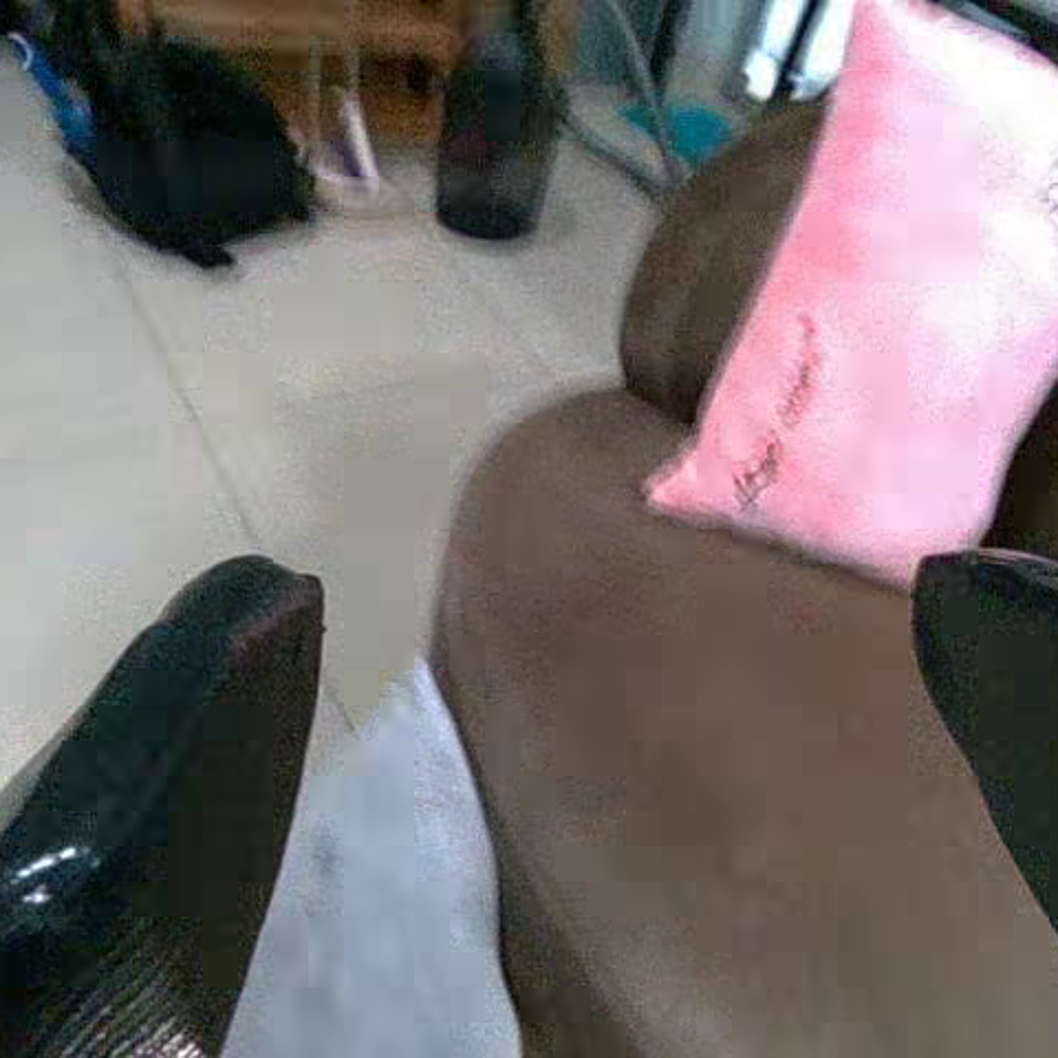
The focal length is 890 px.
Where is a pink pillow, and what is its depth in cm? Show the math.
Position in the image: (984, 197)
Edges: (817, 554), (1035, 53)
Size in pixels = √((1035 - 817)² + (554 - 53)²) = 546 px
Actual size ≈ 37.3 cm
Depth = focal length × actual size / size in pixels = 890 × 37.3 / 546 = 60.8 cm
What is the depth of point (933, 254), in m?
0.601
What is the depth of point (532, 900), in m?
0.537
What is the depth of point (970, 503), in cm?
66.3
